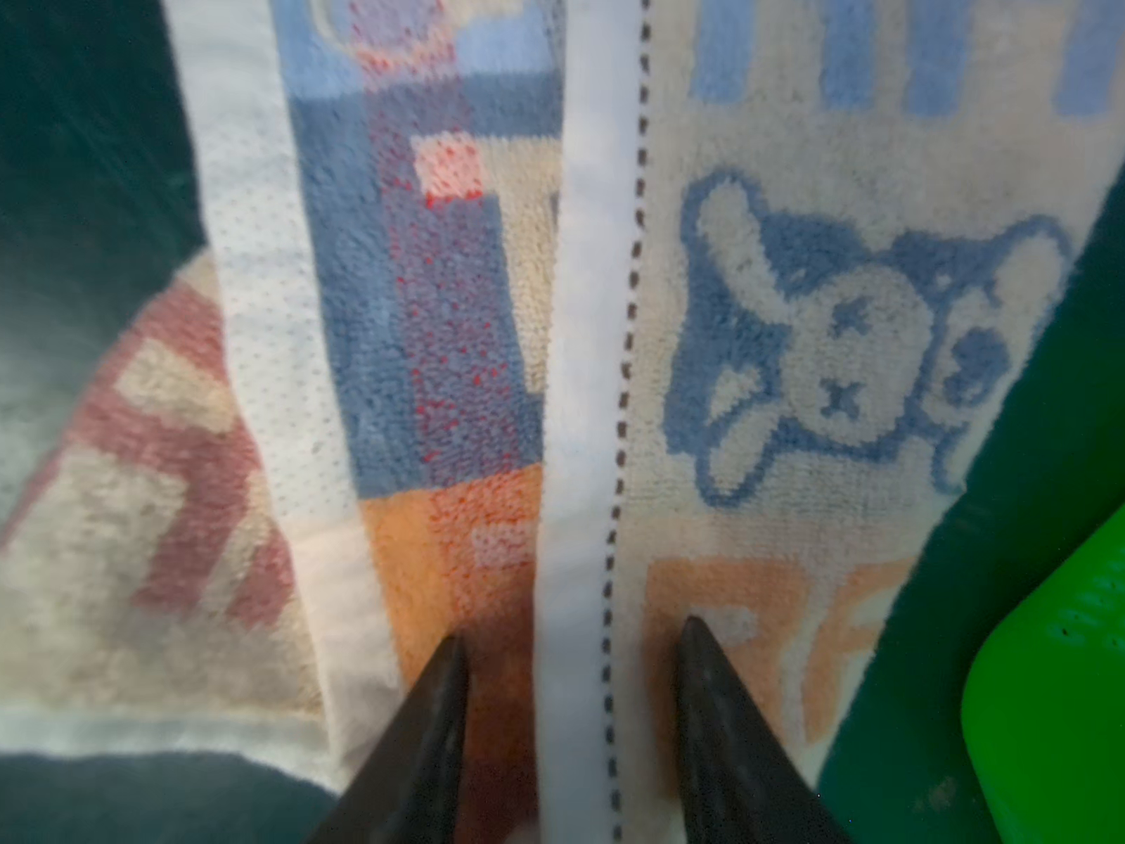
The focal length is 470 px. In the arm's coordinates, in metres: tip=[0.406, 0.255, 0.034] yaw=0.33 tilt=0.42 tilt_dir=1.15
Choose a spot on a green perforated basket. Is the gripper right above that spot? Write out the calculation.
Green perforated basket: at (1097, 695)
Spot straight below the gripper: (542, 660)
Gap right in the picture ≈ 0.156 m
Gap up in the picture ≈ -0.034 m
Picture right, in the arm's axes = (cos(yaw), sin(yaw)) = (cos(0.33), sin(0.33)) = (0.946, 0.324)
Picture up, in the arm's axes = (-sin(yaw), cos(yaw)) = (-0.324, 0.946)
Move = gap right * picture right + gap up * picture up = 0.156 * (0.946, 0.324) + (-0.034) * (-0.324, 0.946) = (0.159, 0.018) m
Target = tip + move = (0.406, 0.255) + (0.159, 0.018) = (0.565, 0.273) m
Distance to move = sqrt(0.159^2 + 0.018^2) = 0.160 m
Lined up (within 0.02 m)? 0.160 >= 0.02, so no
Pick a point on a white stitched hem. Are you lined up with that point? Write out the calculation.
White stitched hem: at (589, 366)
Spot straight below the gripper: (542, 660)
Gap right in the picture ≈ 0.010 m
Gap up in the picture ≈ 0.055 m
Picture right, in the arm's axes = (cos(yaw), sin(yaw)) = (cos(0.33), sin(0.33)) = (0.946, 0.324)
Picture up, in the arm's axes = (-sin(yaw), cos(yaw)) = (-0.324, 0.946)
Move = gap right * picture right + gap up * picture up = 0.010 * (0.946, 0.324) + 0.055 * (-0.324, 0.946) = (-0.008, 0.055) m
Target = tip + move = (0.406, 0.255) + (-0.008, 0.055) = (0.398, 0.310) m
Distance to move = sqrt((-0.008)^2 + 0.055^2) = 0.056 m
Lined up (within 0.02 m)? 0.056 >= 0.02, so no
